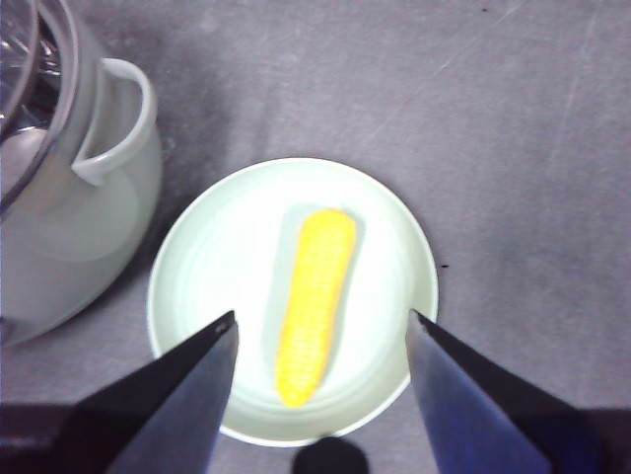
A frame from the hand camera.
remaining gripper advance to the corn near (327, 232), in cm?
16.6 cm.
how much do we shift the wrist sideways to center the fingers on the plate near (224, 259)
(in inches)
Left 2.9 in.
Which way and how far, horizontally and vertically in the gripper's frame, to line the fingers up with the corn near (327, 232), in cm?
Right 0.4 cm, then down 3.4 cm.
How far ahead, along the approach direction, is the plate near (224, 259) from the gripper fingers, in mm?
191 mm.
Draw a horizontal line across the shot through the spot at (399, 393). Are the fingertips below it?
No.
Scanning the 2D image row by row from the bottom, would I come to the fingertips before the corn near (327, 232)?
Yes.
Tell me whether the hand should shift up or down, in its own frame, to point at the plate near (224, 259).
Down.
